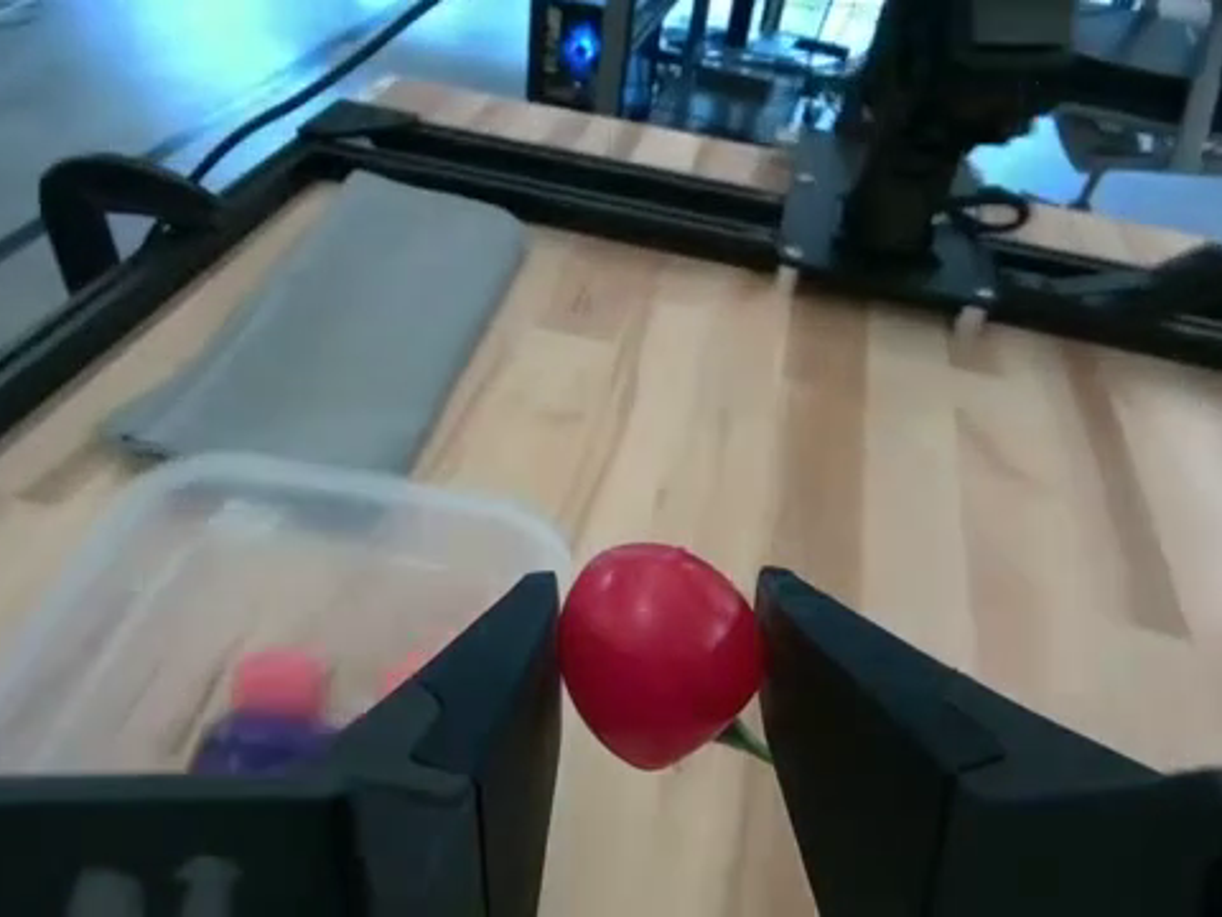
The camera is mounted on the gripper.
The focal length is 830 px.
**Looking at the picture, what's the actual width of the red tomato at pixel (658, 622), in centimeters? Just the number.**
2.3

